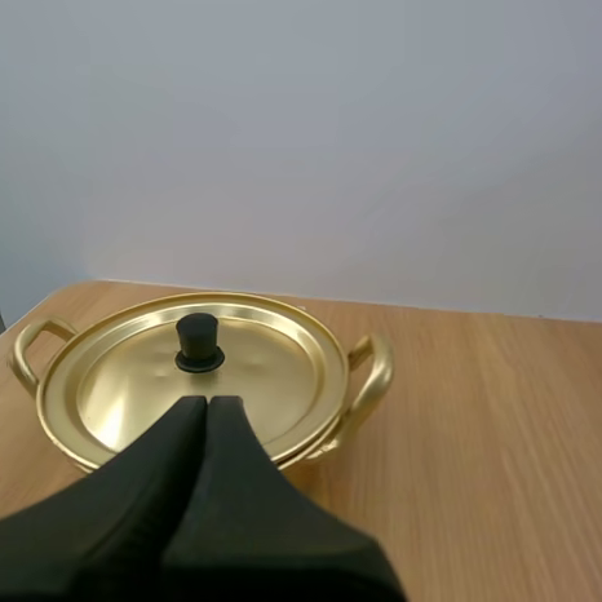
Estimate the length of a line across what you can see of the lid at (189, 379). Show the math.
True size ≈ 15.7 cm
Edge pixels: (41, 384), (347, 374)
Size in pixels = √((347 − 41)² + (384 − 374)²) = 306 px
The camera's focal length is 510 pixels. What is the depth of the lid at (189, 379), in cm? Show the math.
Depth = focal length × true size / size in pixels = 510 × 15.7 / 306 = 26.2 cm
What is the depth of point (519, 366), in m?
0.392
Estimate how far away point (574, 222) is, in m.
0.411
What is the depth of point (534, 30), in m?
0.351
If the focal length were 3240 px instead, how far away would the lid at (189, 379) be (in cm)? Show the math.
Depth = focal length × true size / size in pixels = 3240 × 15.7 / 306 = 166.2 cm
